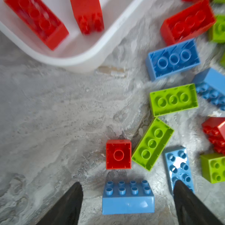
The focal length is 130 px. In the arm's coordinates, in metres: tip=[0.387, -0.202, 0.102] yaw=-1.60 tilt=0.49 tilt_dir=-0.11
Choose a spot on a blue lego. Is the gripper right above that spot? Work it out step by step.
Blue lego: at (127, 202)
Going straight down, the gripper lands at: (123, 159)
Error right in the picture ≈ 0.005 m
Error up in the picture ≈ -0.046 m
Picture right, in the arm's axes = (cos(yaw), sin(yaw)) = (cos(-1.60), sin(-1.60)) = (-0.029, -1.000)
Picture up, in the arm's axes = (-sin(yaw), cos(yaw)) = (1.000, -0.029)
Move = error right × picture right + error up × picture up = 0.005 × (-0.029, -1.000) + (-0.046) × (1.000, -0.029) = (-0.046, -0.004) m
Goal = tip + move = (0.387, -0.202) + (-0.046, -0.004) = (0.341, -0.206) m
Distance to move = √((-0.046)² + (-0.004)²) = 0.046 m
Lined up (within 0.02 m)? 0.046 ≥ 0.02, so no
